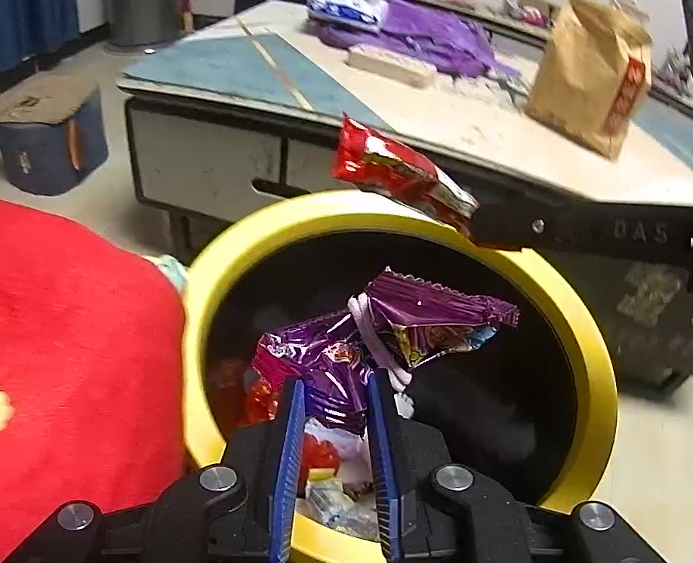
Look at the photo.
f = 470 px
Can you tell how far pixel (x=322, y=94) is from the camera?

Approximately 26.8in.

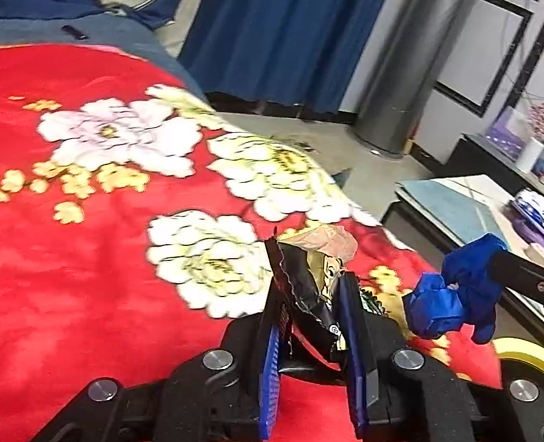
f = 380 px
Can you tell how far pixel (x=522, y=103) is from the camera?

Approximately 72.7in.

